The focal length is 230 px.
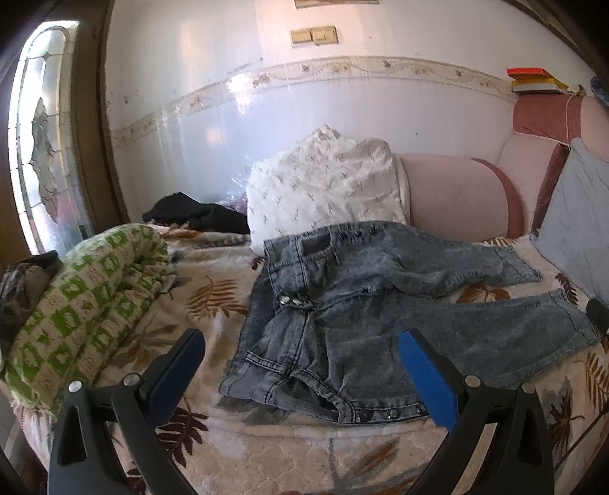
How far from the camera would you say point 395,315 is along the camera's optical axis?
311 millimetres

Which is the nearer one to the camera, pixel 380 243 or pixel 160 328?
pixel 160 328

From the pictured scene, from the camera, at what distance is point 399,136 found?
0.70 meters

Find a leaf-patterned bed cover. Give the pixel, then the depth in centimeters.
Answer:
[213,297], 43.1 centimeters

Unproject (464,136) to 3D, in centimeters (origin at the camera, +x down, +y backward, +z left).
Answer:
(-47.6, -63.1, -62.4)

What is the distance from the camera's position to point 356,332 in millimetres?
296

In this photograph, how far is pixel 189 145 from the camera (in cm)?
83.2

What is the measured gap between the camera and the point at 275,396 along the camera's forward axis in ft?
0.71

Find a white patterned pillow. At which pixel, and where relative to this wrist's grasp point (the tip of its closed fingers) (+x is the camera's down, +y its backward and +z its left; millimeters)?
[324,190], offset (-190, -366, -52)

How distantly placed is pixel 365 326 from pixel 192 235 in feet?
1.66

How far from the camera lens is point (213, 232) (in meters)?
0.60

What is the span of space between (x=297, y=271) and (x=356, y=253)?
13.0 cm

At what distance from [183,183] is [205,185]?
124mm

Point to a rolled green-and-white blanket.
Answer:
(84, 305)

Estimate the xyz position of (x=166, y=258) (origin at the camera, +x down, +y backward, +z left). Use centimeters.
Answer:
(-0.8, -49.0, 31.6)

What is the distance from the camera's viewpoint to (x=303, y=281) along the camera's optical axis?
388 mm

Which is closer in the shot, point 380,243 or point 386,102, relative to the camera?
point 380,243

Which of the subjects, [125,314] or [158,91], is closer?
[125,314]

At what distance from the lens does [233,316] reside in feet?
1.19

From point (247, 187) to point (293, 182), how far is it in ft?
0.44
